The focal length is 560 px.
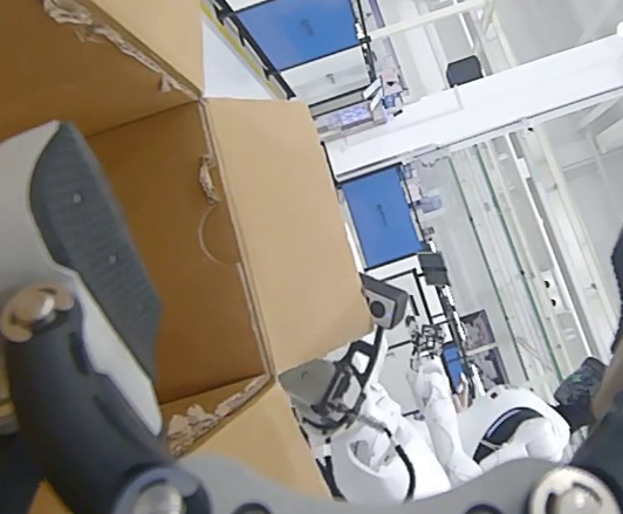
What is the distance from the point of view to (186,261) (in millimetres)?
448

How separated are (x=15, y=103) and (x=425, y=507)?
38.9 centimetres

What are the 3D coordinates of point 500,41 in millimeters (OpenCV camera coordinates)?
(2416, -2714, 6628)

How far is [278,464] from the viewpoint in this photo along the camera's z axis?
1.225 feet

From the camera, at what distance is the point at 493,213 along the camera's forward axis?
23.775 ft

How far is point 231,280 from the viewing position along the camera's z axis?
44.3 centimetres

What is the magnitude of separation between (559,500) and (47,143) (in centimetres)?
9.6

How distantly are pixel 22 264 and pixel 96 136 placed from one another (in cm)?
41.1

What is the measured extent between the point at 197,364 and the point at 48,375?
37.3cm

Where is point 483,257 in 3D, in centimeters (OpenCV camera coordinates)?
(223.9, 1.4, 728.4)

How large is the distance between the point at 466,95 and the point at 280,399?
549.9 cm

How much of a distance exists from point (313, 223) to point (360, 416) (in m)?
0.221

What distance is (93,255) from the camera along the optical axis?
9.8 cm

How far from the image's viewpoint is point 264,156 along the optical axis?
490 mm

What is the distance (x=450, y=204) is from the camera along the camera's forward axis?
7.386 meters

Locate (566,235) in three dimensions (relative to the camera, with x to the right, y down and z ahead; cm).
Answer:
(318.1, -23.1, 682.9)

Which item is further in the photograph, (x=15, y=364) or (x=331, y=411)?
(x=331, y=411)

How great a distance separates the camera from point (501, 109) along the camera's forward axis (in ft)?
17.368

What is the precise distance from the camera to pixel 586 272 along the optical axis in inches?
267.20
